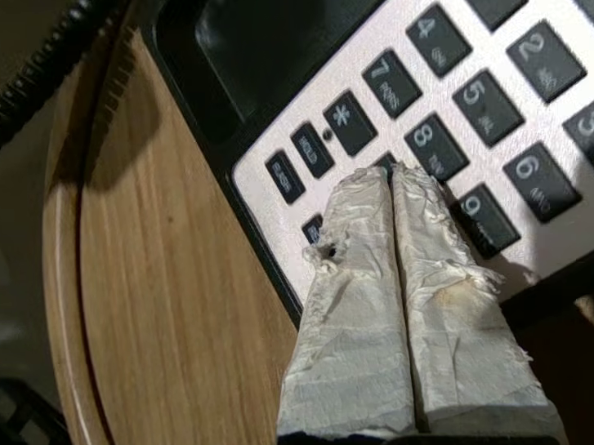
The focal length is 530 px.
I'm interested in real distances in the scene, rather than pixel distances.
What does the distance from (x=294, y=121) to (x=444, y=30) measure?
0.048 meters

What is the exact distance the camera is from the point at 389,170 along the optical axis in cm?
12.7

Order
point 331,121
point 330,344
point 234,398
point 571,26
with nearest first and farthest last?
point 330,344
point 571,26
point 331,121
point 234,398

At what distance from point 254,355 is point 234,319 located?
0.016 metres

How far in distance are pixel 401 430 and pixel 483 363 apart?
17mm

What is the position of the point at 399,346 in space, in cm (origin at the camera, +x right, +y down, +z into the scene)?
(1.5, 1.9, 7.9)

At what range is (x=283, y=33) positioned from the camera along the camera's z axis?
0.503 feet

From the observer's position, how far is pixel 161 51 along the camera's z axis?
182mm

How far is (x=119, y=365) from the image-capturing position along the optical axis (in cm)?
25.3

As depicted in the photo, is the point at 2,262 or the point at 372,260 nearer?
the point at 372,260

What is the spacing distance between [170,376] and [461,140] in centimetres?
17.1

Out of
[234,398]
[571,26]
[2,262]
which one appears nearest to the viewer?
[571,26]

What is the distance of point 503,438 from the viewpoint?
65 mm

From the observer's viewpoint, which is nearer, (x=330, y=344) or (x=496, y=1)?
(x=330, y=344)

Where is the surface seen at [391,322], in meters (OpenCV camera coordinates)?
(0.015, 0.016, 0.082)

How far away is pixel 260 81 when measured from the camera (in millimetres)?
166

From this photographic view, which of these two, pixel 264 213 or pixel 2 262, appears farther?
pixel 2 262

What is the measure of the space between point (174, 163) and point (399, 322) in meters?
0.162

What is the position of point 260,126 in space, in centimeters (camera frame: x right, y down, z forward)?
(-1.1, -2.8, 15.6)

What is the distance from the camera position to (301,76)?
5.68 inches

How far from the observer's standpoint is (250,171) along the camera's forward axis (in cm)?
15.9

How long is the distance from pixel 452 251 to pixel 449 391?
0.029 metres

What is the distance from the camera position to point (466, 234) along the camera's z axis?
118mm
